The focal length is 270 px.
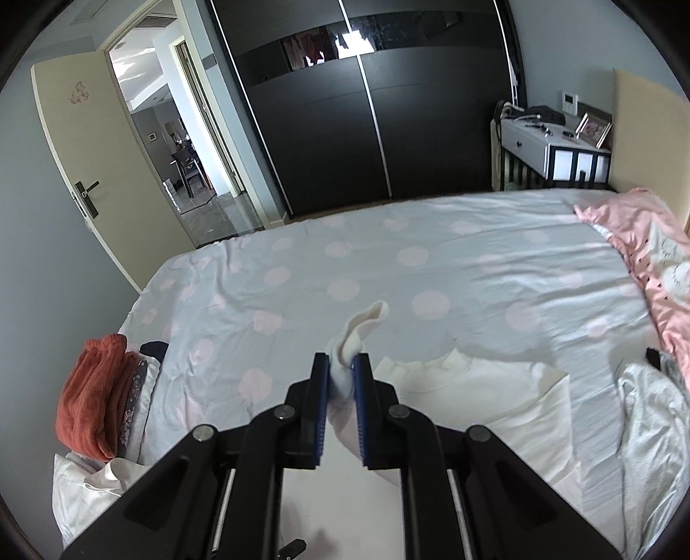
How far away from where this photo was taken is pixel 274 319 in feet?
1.820

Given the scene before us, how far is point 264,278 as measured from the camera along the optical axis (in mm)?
670

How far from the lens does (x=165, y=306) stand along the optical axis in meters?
0.723

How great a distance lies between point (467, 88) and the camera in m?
1.065

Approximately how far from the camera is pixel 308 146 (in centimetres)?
147.9

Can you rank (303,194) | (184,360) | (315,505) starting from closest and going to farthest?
1. (315,505)
2. (184,360)
3. (303,194)

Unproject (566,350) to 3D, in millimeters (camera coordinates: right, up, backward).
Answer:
(379, -96, -326)

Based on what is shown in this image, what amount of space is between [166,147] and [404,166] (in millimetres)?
3968

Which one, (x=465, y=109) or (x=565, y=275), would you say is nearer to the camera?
(x=565, y=275)

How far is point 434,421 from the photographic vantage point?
332mm

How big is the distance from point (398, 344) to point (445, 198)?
20.47 inches

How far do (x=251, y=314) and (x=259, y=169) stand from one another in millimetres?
1285

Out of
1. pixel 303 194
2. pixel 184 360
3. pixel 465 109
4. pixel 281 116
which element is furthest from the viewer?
pixel 303 194

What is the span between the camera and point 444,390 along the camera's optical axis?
0.361 metres

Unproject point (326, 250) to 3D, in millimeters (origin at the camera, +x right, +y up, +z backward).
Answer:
(-42, 113, -687)

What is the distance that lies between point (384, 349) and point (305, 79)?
1.528 metres

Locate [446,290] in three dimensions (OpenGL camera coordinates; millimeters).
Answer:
(204, 8, -494)

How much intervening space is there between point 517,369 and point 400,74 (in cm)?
153.6

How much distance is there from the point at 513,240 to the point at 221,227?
8.522 feet

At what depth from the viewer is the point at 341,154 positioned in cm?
149.6

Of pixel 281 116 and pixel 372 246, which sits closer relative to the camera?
pixel 372 246

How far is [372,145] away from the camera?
142.5cm

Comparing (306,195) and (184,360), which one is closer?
(184,360)
